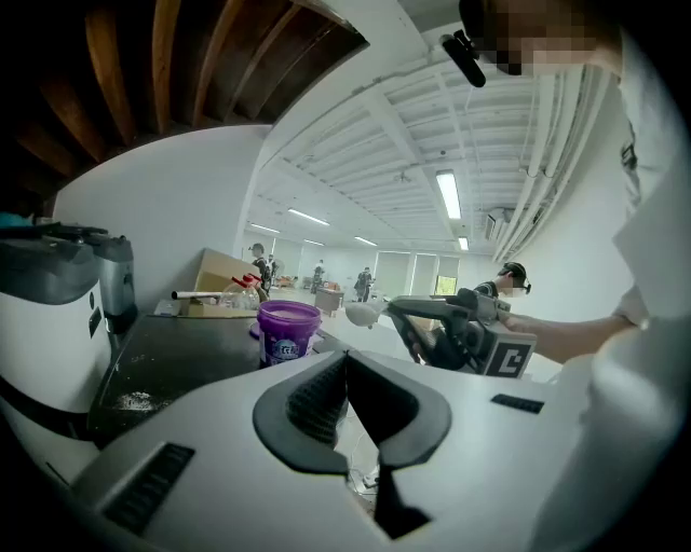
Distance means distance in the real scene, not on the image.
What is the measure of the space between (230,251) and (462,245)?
183.53 inches

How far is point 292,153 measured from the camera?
191.8cm

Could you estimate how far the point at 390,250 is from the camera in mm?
5080

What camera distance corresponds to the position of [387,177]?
2.22 m

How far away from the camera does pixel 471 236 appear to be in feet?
10.39

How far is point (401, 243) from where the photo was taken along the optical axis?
4682 mm

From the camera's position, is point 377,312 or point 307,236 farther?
point 307,236

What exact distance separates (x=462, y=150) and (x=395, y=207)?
2136mm

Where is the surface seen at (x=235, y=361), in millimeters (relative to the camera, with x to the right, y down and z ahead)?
(-288, 237, 355)

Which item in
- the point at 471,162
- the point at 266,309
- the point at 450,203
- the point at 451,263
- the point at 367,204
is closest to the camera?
the point at 266,309

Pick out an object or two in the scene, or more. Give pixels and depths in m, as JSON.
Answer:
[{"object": "tub", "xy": [288, 333], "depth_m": 0.342}, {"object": "cardboard box", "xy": [220, 281], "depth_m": 1.150}]

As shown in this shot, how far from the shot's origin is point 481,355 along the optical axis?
5.10 inches

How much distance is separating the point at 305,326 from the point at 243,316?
19.06 inches

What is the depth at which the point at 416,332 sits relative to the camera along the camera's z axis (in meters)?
0.19

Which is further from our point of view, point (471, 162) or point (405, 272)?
point (405, 272)

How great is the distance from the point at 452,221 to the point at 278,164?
349.7cm

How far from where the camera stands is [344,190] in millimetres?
2873

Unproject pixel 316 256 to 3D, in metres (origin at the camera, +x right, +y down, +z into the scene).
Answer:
(-0.964, -0.578, 5.619)
